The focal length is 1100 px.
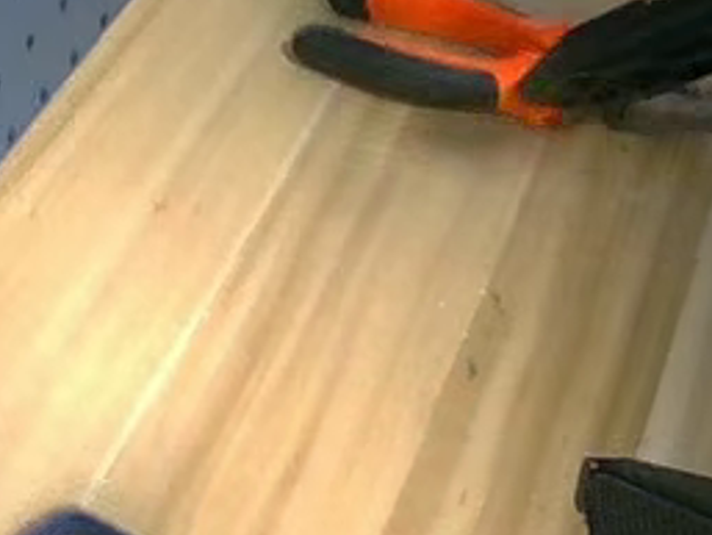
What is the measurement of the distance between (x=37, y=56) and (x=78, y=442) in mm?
145

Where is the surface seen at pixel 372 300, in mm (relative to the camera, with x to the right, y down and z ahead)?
(4, 11, 348)

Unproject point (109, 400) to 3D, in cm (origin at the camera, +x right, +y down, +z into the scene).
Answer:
(-7.3, 3.9, 31.8)

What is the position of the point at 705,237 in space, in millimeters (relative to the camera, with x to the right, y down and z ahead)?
(108, -8, 372)

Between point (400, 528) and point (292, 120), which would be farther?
point (292, 120)

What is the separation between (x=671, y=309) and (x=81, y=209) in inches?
7.40

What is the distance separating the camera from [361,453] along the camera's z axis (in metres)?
0.31

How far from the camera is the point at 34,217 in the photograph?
1.176 ft

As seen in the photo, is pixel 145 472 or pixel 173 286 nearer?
pixel 145 472

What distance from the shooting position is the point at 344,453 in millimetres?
312

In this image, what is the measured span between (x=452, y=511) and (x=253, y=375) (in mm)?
71

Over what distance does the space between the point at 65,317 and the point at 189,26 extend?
0.14 metres

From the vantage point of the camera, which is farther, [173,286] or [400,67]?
[400,67]

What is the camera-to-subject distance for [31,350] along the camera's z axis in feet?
1.07

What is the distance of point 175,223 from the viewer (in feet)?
1.19

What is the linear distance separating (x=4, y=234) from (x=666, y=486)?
0.963 feet

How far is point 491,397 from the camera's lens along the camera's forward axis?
32.7cm

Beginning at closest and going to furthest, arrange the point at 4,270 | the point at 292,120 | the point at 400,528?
the point at 400,528 → the point at 4,270 → the point at 292,120

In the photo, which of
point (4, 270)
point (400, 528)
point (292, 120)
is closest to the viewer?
point (400, 528)

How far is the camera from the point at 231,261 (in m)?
0.35

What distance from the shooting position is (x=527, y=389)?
12.96 inches

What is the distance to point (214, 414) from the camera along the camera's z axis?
1.040ft

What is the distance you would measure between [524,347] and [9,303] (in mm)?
158
